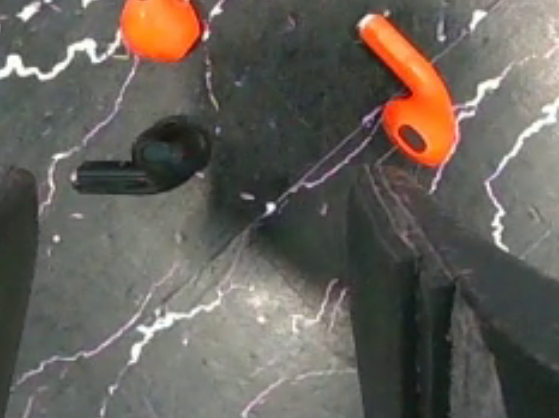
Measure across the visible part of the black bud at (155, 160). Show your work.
Physical size ≈ 2.9 cm
Endpoints: (96, 193), (208, 132)
Apparent size = √((208 - 96)² + (193 - 132)²) = 128 px
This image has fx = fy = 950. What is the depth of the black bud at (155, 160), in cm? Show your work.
Distance = focal length × physical size / apparent size = 950 × 2.9 / 128 = 21.5 cm
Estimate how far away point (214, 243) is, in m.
0.208
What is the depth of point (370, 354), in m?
0.123
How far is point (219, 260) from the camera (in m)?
0.208
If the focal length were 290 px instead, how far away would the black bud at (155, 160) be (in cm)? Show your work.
Distance = focal length × physical size / apparent size = 290 × 2.9 / 128 = 6.6 cm
